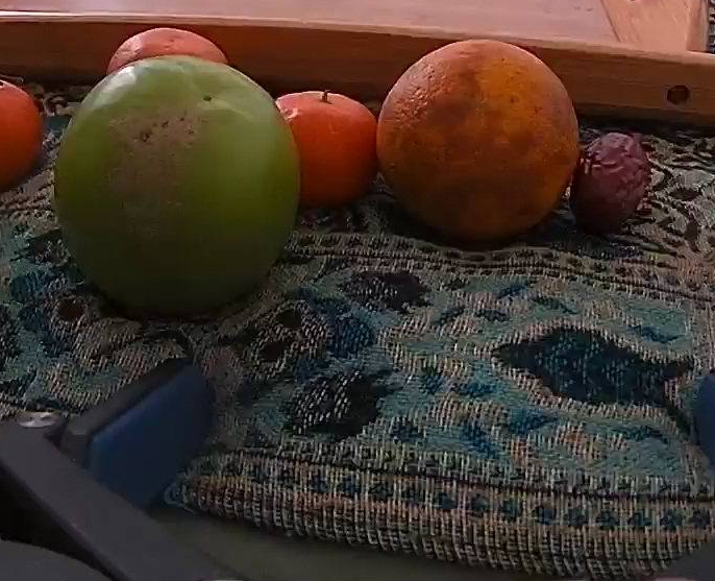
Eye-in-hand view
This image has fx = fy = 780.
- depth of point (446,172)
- 7.1 in
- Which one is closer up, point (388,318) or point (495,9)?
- point (388,318)
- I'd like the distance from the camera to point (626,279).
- 7.0 in
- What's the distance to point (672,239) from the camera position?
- 7.6 in
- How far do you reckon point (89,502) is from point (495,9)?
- 11.8 in
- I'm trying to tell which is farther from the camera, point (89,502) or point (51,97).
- point (51,97)
